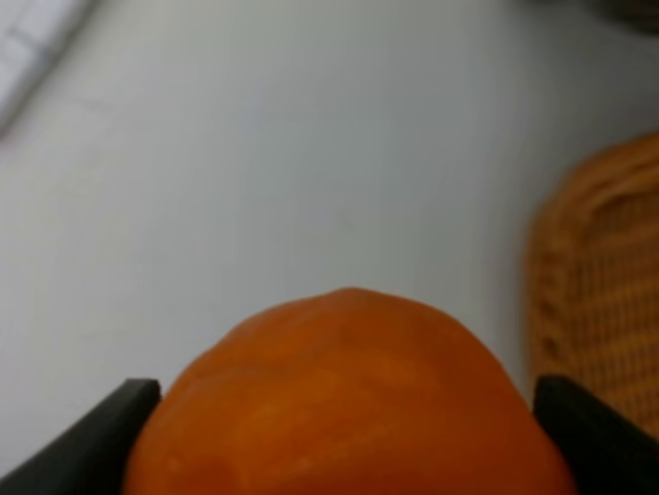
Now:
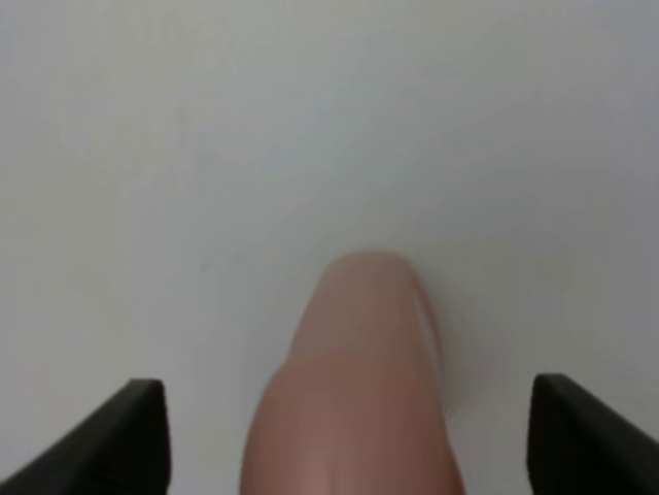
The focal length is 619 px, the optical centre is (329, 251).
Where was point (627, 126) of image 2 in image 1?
[33, 389]
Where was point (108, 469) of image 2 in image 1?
on the gripper
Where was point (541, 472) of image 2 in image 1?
on the gripper
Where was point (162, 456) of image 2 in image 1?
on the gripper
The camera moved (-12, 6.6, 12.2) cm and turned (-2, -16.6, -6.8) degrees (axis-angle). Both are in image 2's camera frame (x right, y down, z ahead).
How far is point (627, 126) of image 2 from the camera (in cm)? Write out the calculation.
In image 1: (33, 389)
Lens distortion: small
Without the rotation = (33, 389) rotated by (2, 16.6, 6.8) degrees = (221, 333)
Parallax in x = 221 - 627 = -406 px
Pixels from centre = 221 - 329 = -108 px
Depth = (focal length * move right - pixels from centre * move ahead) / parallax = (619 * (-12) - (-108) * 12.2) / (-406) = (-7428 - (-1317.6)) / (-406) = -6110.4 / (-406) = 15.1 cm
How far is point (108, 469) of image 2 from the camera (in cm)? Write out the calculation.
In image 1: it moves with the camera, so can't triangulate
Estimated depth ≈ 8.4 cm
